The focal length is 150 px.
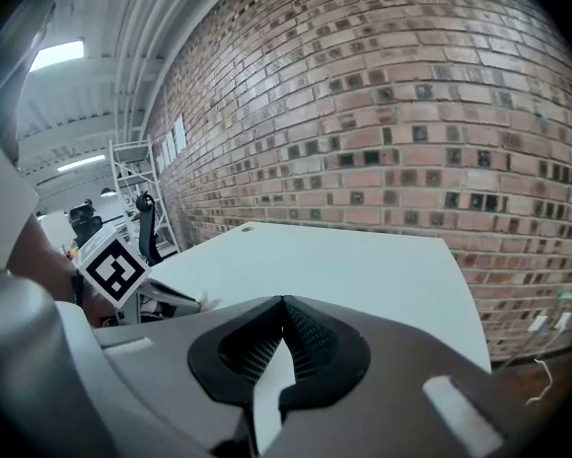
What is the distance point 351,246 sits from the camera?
0.39 meters

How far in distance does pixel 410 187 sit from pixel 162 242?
3609 mm

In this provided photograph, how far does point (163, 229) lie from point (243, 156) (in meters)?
2.77

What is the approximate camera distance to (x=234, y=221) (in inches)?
35.01

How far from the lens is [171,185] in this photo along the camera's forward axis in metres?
1.45

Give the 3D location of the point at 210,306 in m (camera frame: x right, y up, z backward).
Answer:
(-0.147, -0.153, -0.255)

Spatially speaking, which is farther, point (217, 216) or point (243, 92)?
point (217, 216)

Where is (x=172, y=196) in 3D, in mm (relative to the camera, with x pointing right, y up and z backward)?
(-1414, 388, -1544)

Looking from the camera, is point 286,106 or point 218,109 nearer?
point 286,106

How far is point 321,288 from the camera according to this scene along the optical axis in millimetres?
269

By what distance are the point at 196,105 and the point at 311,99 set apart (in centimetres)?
85.9

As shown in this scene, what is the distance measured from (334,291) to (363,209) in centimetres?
30.7

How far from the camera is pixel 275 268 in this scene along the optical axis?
35.2cm

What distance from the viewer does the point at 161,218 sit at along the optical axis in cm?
190.8

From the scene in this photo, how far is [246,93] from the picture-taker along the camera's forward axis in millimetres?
509

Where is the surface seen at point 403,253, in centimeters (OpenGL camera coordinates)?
(28.9, -6.2, -30.9)

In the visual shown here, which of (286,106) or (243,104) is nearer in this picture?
(286,106)

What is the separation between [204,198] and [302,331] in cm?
116.6

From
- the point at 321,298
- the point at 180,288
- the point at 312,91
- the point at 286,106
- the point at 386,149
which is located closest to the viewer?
the point at 321,298

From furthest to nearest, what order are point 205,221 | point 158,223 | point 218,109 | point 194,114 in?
point 158,223 > point 205,221 > point 194,114 > point 218,109

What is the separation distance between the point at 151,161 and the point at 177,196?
3.529 ft

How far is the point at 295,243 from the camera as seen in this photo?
46.2cm

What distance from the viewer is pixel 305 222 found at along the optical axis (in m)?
0.60
